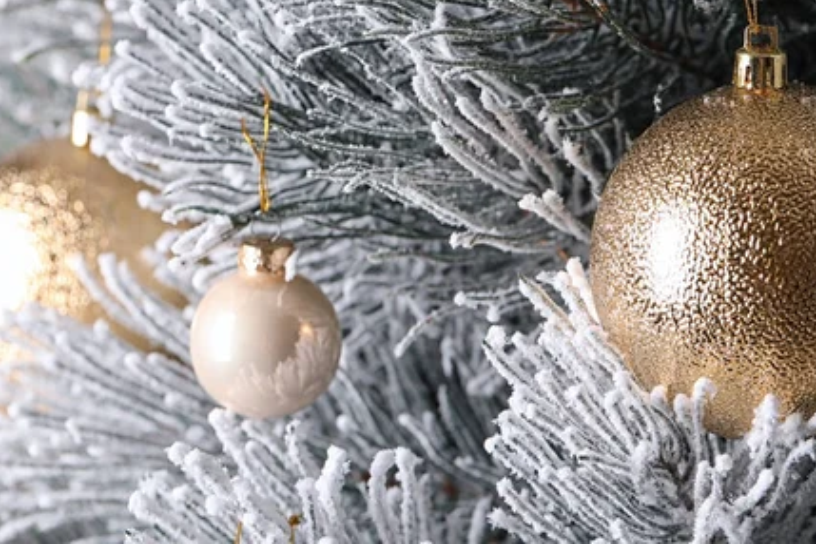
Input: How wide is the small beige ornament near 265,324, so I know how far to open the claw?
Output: roughly 3.5 centimetres
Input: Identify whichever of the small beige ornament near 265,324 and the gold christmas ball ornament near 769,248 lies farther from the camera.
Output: the small beige ornament
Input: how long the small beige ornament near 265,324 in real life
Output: roughly 8.0 centimetres
